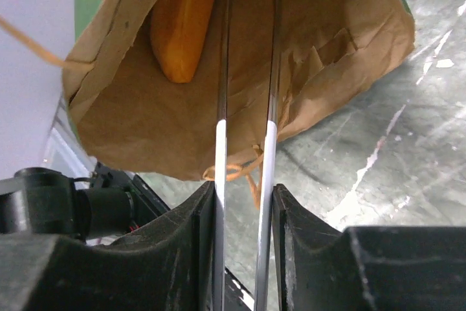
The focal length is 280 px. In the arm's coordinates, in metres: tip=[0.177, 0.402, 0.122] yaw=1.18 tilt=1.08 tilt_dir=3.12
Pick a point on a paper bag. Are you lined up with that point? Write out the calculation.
Paper bag: pixel (144, 116)
Going straight down, the gripper lands at: (325, 186)
Offset right in the image ≈ -0.132 m
Offset up in the image ≈ 0.061 m
Image right, in the arm's axes = (cos(yaw), sin(yaw)) = (cos(1.18), sin(1.18)) = (0.381, 0.925)
Image up, in the arm's axes = (-sin(yaw), cos(yaw)) = (-0.925, 0.381)
Move = offset right × image right + offset up × image up = -0.132 × (0.381, 0.925) + 0.061 × (-0.925, 0.381) = (-0.107, -0.099) m
New position = tip + move = (0.177, 0.402) + (-0.107, -0.099) = (0.070, 0.303) m
Distance to move = √((-0.107)² + (-0.099)²) = 0.146 m
Lined up (within 0.02 m)? 0.146 ≥ 0.02, so no
